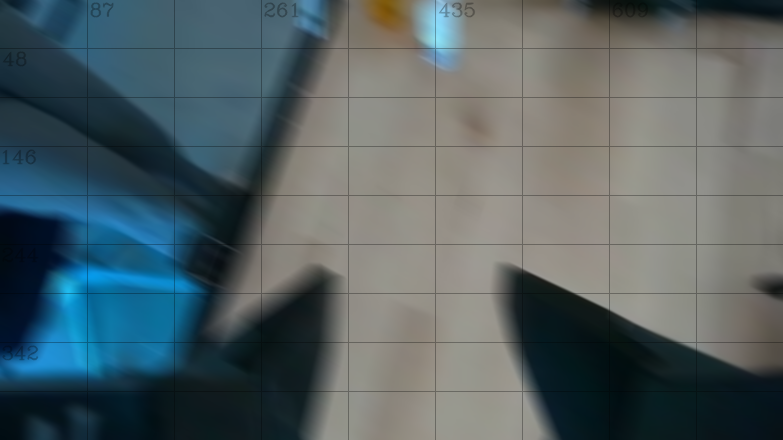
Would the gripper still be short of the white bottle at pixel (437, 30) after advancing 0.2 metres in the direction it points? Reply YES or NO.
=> YES.
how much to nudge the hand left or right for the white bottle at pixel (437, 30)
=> Right 0.040 metres.
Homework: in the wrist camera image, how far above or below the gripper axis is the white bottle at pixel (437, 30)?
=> Up 0.095 metres.
